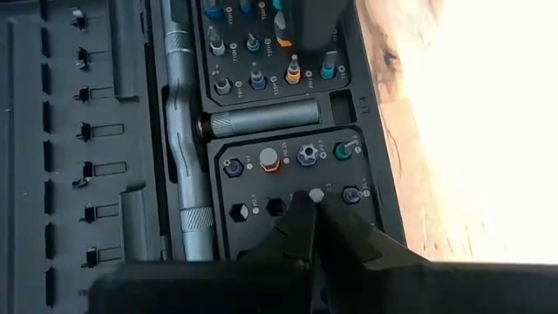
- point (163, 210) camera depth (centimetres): 11.4
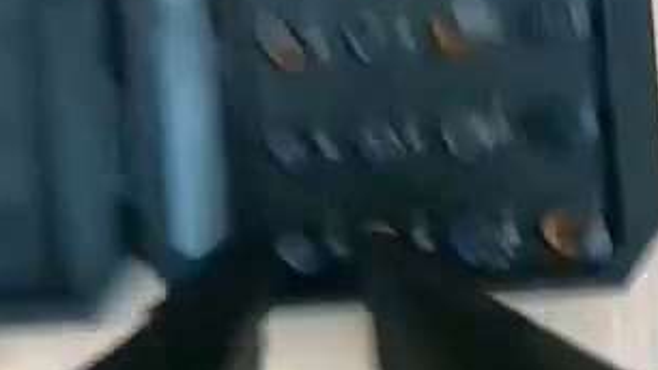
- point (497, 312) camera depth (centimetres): 8.1
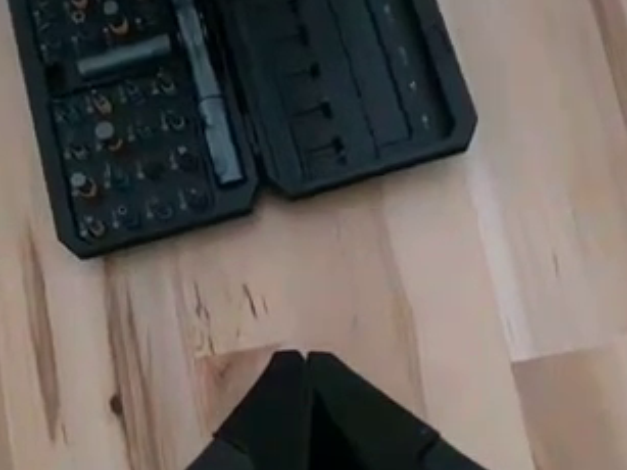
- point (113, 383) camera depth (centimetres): 27.7
